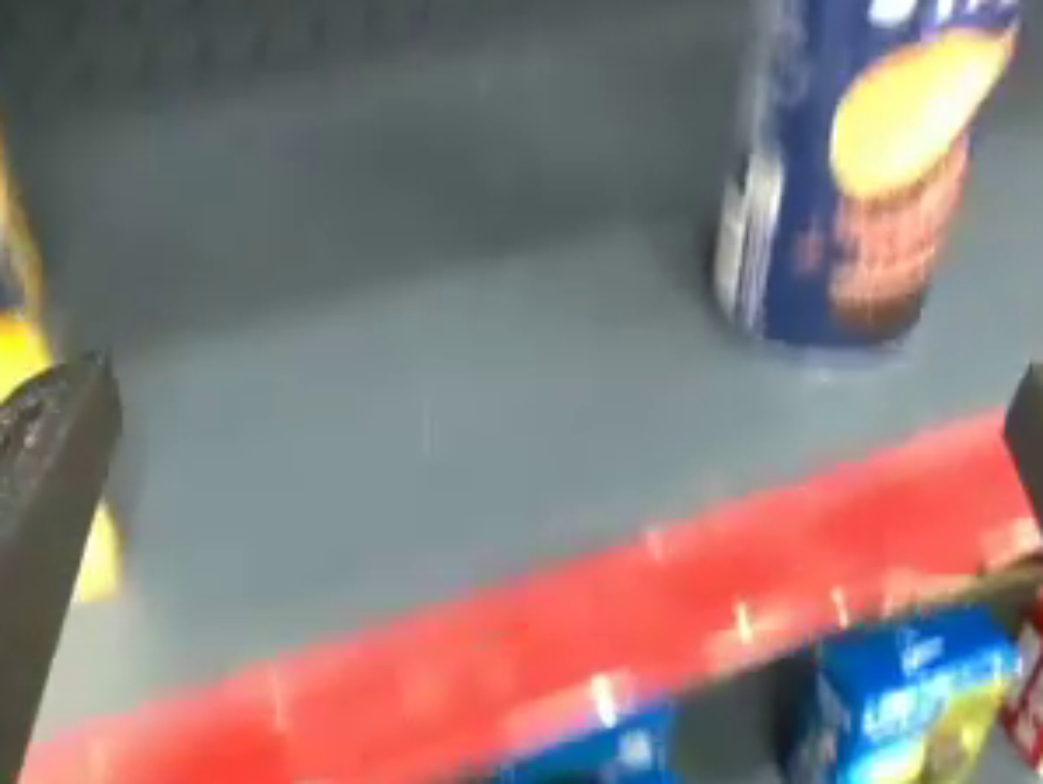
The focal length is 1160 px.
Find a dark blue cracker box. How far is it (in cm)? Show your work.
Location: (911, 677)
Opposite edges: (789, 756), (1013, 674)
Apparent size = sqrt((1013 - 789)**2 + (756 - 674)**2) = 239 px
Physical size ~ 12.4 cm
Distance from the camera = focal length * physical size / apparent size = 1160 * 12.4 / 239 = 60.2 cm
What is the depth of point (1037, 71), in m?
0.46
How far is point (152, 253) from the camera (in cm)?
39.1
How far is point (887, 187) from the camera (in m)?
0.30
